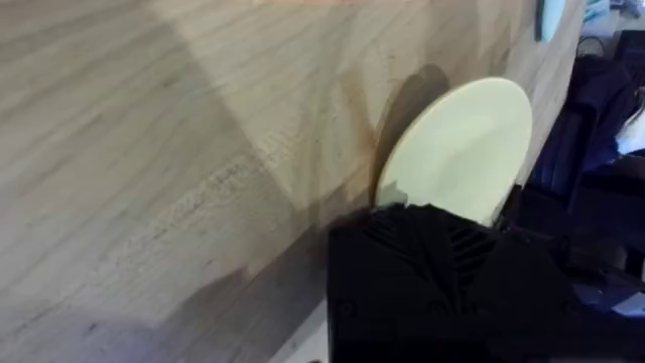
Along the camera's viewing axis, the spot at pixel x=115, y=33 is 7.9 centimetres out.
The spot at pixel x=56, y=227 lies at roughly 7.9 centimetres from the camera.
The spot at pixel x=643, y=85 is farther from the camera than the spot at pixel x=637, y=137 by 46.6 centimetres.
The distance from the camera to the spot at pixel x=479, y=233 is 16.2 centimetres.
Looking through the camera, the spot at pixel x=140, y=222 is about 9.4 centimetres away.
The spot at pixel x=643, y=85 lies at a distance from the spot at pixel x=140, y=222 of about 248.1 centimetres.
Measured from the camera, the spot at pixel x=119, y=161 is 8.6 centimetres away.
